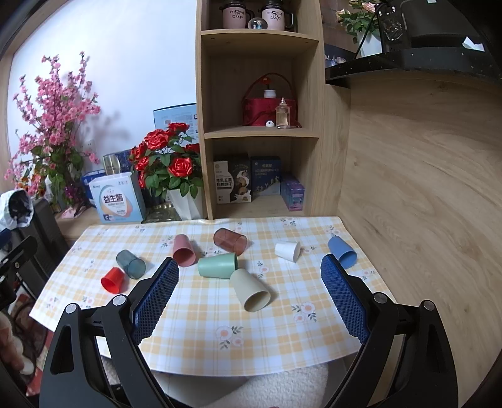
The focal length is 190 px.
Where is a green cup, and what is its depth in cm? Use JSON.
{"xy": [220, 266], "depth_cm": 50.5}
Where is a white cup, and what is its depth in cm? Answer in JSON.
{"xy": [286, 249], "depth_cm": 57.0}
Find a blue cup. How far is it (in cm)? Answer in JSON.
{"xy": [345, 255], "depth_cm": 55.7}
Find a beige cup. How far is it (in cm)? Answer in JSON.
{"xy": [255, 291], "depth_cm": 41.2}
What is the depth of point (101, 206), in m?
0.797
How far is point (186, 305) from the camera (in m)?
0.446
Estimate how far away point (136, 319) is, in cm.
6.2
